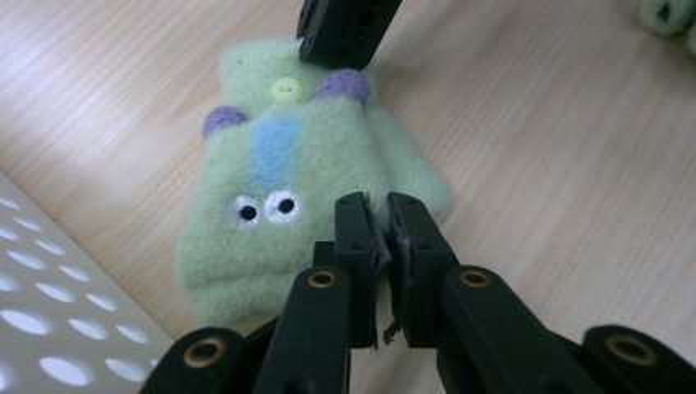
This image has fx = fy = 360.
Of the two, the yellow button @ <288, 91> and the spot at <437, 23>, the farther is the spot at <437, 23>.
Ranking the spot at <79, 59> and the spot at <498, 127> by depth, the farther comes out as the spot at <79, 59>.
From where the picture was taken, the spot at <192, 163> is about 0.144 m away.
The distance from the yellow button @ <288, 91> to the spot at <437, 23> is 0.077 m.
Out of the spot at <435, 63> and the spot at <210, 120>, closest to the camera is the spot at <210, 120>.
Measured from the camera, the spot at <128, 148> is 0.153 m away.
